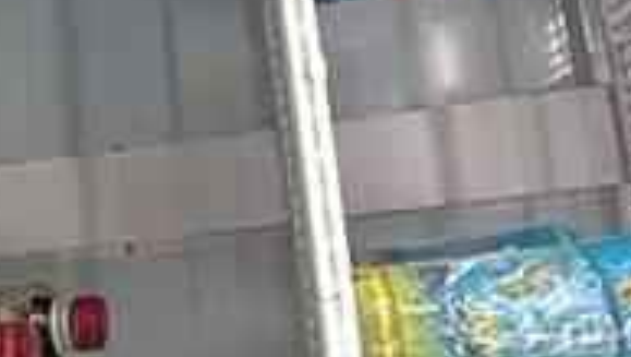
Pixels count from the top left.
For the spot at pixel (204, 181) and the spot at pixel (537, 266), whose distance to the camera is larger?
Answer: The spot at pixel (204, 181).
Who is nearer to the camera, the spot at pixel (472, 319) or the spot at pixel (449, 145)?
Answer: The spot at pixel (472, 319).
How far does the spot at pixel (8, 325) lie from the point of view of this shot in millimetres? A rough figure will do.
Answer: Roughly 328 millimeters.
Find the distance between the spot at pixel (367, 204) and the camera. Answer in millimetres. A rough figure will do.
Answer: Roughly 619 millimeters.
